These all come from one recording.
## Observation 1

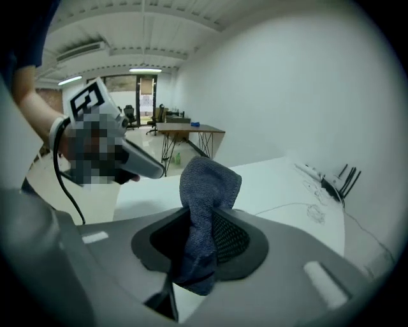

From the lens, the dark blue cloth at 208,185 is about 11 cm away.
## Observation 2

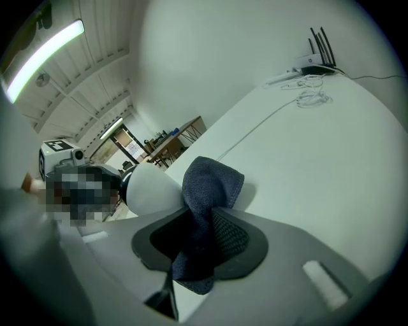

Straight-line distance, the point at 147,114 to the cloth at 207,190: 343 cm.
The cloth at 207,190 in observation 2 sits 11 cm from the camera.
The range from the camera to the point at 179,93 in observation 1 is 281 cm.
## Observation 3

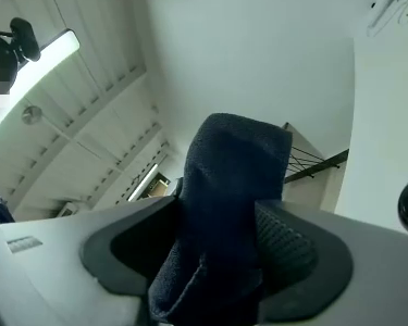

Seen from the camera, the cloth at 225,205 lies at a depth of 10 cm.
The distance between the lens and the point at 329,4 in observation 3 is 43 cm.
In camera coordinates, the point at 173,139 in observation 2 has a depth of 125 cm.
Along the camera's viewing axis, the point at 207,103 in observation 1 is 167 cm out.
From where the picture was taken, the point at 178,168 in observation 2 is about 31 cm away.
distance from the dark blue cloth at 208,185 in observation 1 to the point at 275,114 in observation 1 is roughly 107 cm
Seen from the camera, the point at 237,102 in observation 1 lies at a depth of 111 cm.
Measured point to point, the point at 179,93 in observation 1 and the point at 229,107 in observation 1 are 247 cm apart.
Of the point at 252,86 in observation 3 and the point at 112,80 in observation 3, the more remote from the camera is the point at 112,80 in observation 3.
